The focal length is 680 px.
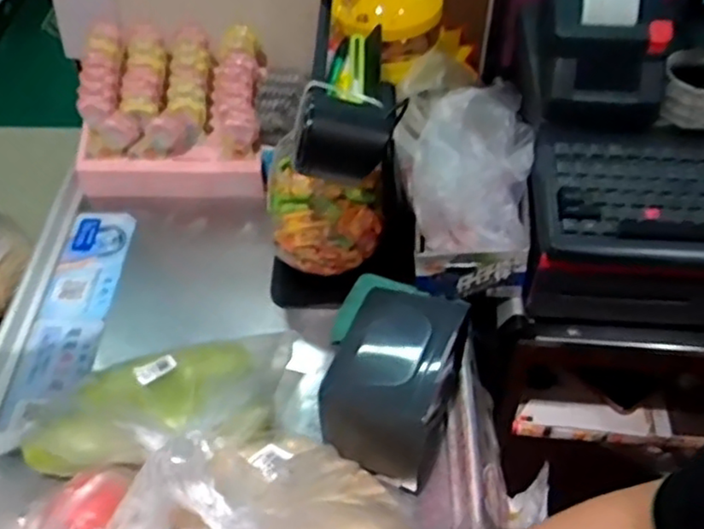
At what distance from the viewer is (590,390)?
36.57 inches

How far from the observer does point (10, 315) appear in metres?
0.793

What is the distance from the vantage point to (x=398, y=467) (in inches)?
24.40

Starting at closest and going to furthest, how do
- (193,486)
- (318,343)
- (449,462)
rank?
(193,486) → (449,462) → (318,343)

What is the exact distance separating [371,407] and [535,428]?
370 millimetres

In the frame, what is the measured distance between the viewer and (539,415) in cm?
90.8

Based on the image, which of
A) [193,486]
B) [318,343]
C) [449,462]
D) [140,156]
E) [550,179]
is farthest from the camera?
[140,156]

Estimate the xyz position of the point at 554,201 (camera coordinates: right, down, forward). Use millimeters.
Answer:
(209, -65, 705)

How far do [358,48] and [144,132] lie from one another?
0.308 meters

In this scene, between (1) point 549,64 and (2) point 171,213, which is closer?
(1) point 549,64

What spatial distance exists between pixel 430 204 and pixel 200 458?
14.65 inches

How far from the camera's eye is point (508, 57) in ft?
3.636

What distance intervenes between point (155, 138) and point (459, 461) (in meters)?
0.544

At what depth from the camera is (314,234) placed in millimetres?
733

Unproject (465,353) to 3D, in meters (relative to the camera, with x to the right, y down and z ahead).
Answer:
(0.122, 0.095, 0.727)

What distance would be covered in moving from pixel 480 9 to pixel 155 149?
1.585ft

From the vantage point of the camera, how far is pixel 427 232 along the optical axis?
754 millimetres

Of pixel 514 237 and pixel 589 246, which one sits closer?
pixel 589 246

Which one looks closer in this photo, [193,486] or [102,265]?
[193,486]

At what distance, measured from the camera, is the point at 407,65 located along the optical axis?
2.657 ft

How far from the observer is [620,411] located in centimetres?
91.2

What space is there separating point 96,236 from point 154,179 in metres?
0.104

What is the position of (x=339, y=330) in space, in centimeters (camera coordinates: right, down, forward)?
(-1.4, 7.1, 73.0)
